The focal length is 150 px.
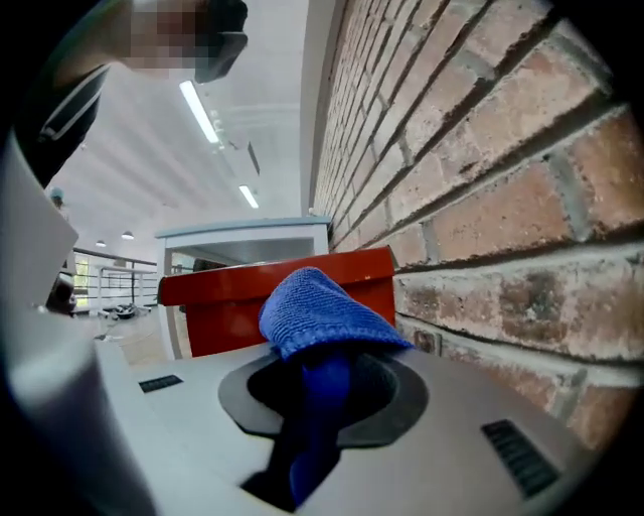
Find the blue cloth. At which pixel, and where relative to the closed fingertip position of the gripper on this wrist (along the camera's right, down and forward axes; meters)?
[320,308], offset (0.005, -0.028, -0.034)

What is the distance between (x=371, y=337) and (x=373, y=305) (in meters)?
0.055

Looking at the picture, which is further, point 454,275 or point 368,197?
point 368,197

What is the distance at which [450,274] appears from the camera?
4.33 inches

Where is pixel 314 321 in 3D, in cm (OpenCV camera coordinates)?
(-0.4, 2.9, 6.5)

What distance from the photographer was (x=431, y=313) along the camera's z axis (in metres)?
0.132

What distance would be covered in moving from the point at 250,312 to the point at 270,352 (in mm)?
45

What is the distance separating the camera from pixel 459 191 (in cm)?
9.3

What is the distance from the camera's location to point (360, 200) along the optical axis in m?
0.305

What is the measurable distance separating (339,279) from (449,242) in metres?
0.102

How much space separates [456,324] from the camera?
99mm

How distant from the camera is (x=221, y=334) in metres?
0.099

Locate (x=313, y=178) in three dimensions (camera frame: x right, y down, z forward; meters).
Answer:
(-0.103, -0.742, 1.325)

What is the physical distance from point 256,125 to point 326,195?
7.494 feet

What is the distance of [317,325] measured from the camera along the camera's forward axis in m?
0.064

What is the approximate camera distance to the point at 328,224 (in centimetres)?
60.3

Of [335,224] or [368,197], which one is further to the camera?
[335,224]

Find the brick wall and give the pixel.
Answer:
(484,191)

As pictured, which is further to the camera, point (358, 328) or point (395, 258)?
point (395, 258)
